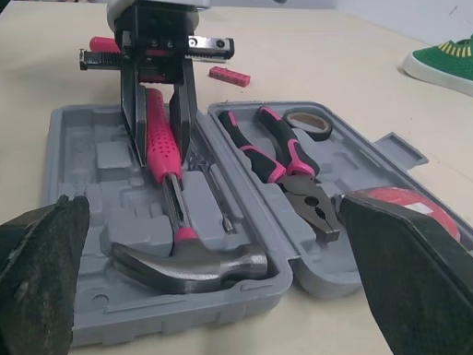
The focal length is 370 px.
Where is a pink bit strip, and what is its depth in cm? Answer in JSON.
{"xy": [230, 75], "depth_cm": 43.4}
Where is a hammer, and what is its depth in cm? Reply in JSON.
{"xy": [171, 266], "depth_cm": 17.6}
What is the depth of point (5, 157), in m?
0.27
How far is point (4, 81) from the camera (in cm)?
37.4
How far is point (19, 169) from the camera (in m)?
0.26
